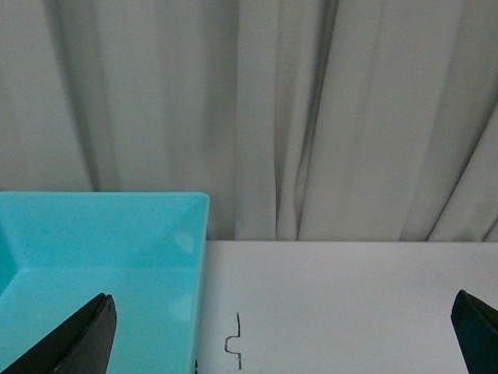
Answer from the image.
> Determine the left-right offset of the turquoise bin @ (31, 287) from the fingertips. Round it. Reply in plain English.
24 cm to the left to line up with the turquoise bin @ (31, 287).
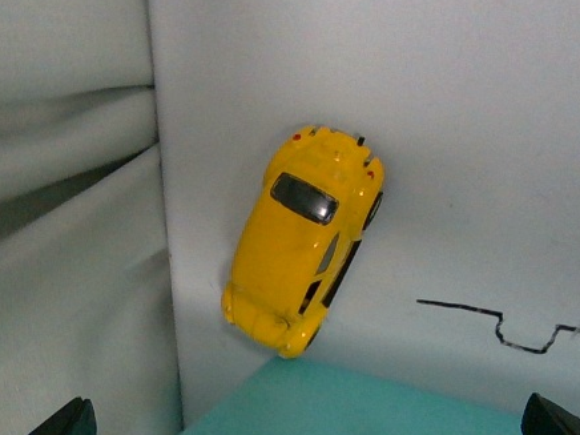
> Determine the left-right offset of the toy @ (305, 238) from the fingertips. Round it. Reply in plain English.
1 cm to the right to line up with the toy @ (305, 238).
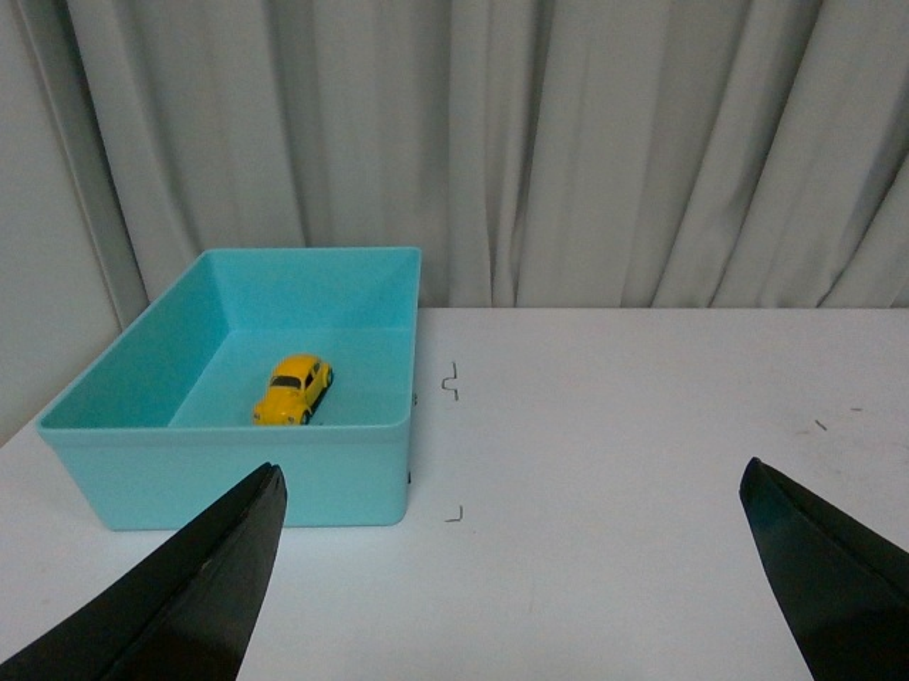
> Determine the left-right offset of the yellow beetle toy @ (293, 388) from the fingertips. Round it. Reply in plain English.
14 cm to the left to line up with the yellow beetle toy @ (293, 388).
